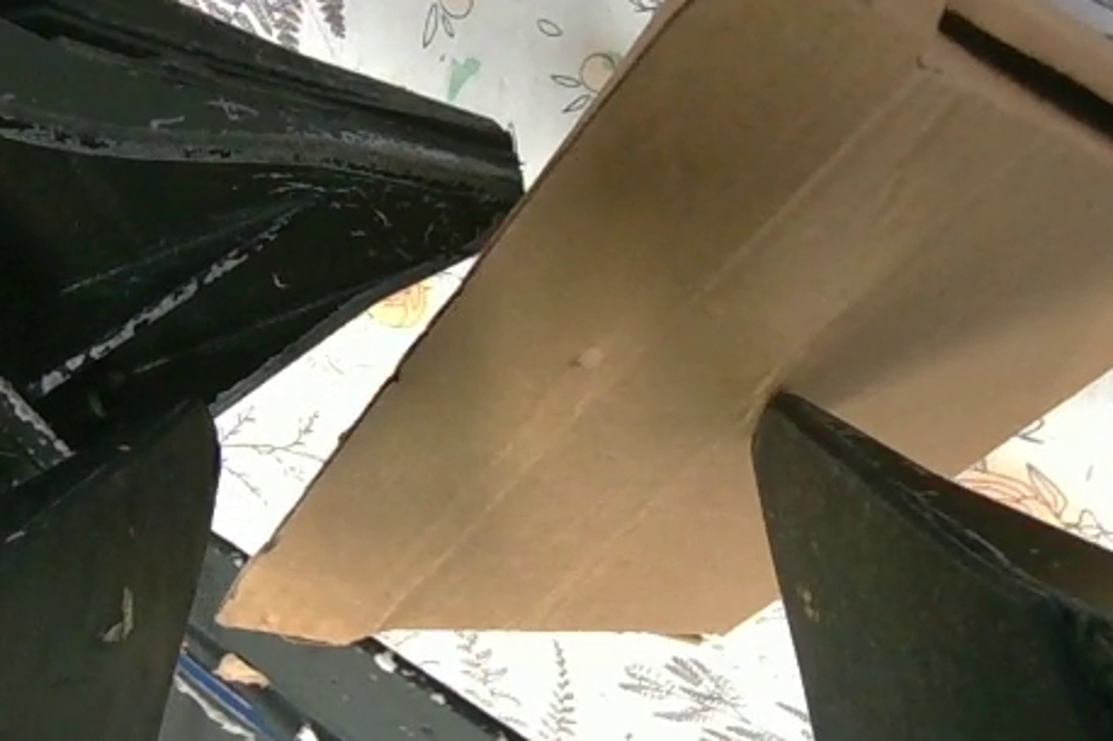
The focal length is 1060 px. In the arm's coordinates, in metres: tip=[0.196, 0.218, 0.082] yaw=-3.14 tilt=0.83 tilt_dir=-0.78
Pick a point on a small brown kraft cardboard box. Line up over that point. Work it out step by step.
Small brown kraft cardboard box: pixel (885, 205)
Going straight down, the gripper lands at: (485, 418)
Gap right in the image ≈ 0.048 m
Gap up in the image ≈ 0.036 m
Image right, in the arm's axes = (cos(yaw), sin(yaw)) = (cos(-3.14), sin(-3.14)) = (-1.000, -0.002)
Image up, in the arm's axes = (-sin(yaw), cos(yaw)) = (0.002, -1.000)
Move = gap right × image right + gap up × image up = 0.048 × (-1.000, -0.002) + 0.036 × (0.002, -1.000) = (-0.048, -0.036) m
Target = tip + move = (0.196, 0.218) + (-0.048, -0.036) = (0.148, 0.182) m
Length of the move = √((-0.048)² + (-0.036)²) = 0.060 m
Already lined up (within 0.02 m)? 0.060 ≥ 0.02, so no
